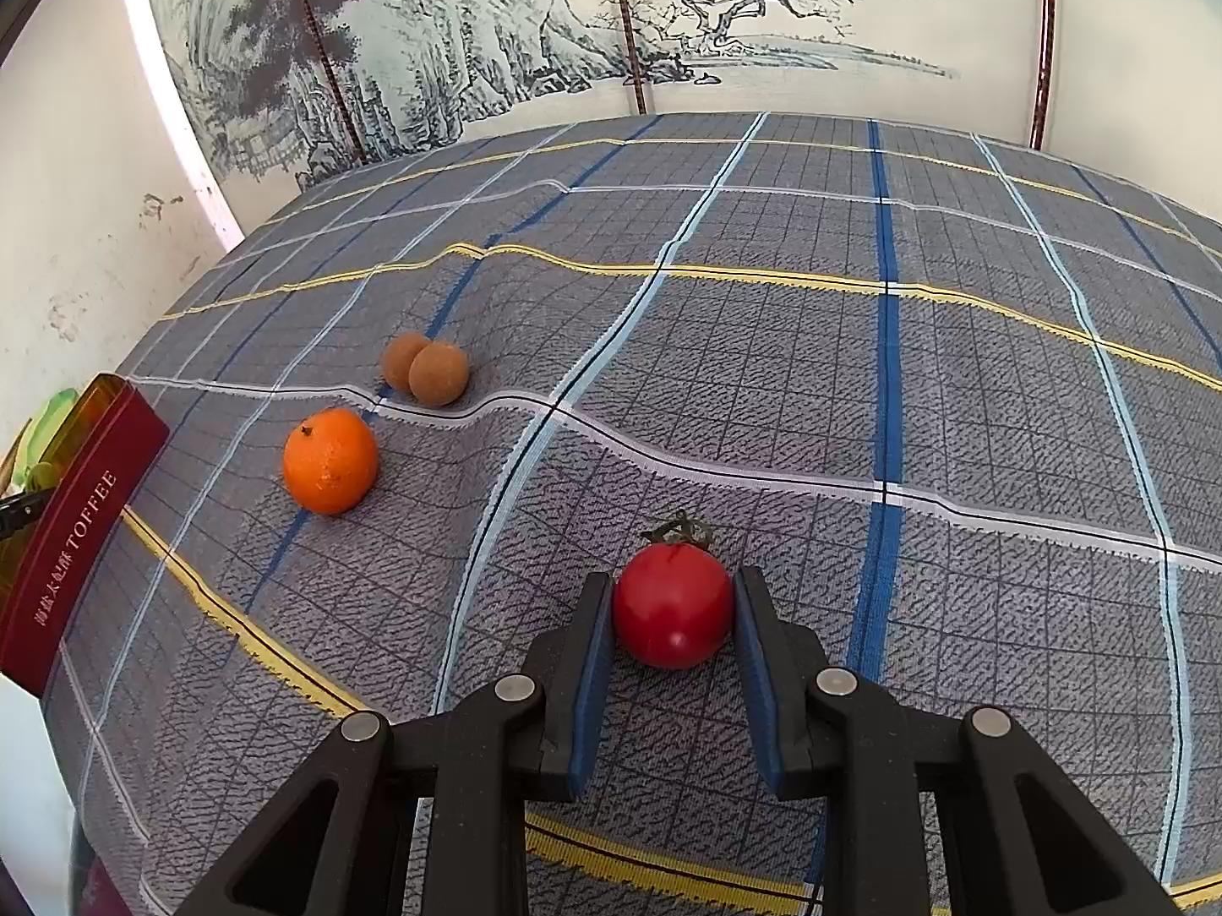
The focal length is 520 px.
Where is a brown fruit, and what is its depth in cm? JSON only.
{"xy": [439, 374], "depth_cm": 18.2}
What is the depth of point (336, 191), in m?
0.529
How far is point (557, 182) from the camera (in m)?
0.335
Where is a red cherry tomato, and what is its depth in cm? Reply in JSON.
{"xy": [673, 596], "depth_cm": 10.7}
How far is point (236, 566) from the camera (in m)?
0.149
